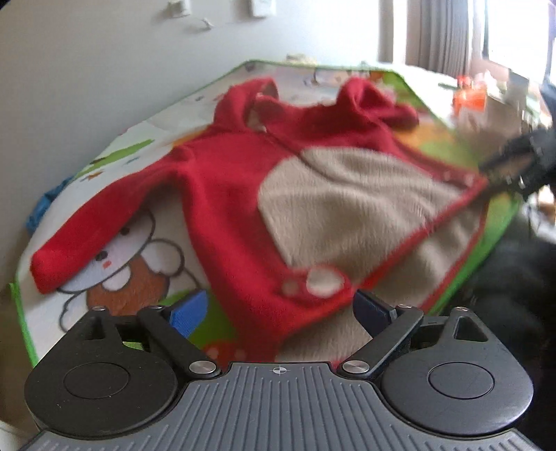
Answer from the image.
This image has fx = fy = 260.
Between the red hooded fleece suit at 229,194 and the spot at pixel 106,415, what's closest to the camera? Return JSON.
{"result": "spot at pixel 106,415"}
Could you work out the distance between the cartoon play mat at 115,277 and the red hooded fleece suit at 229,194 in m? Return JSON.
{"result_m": 0.17}
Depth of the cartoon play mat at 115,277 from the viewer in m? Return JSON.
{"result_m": 0.25}
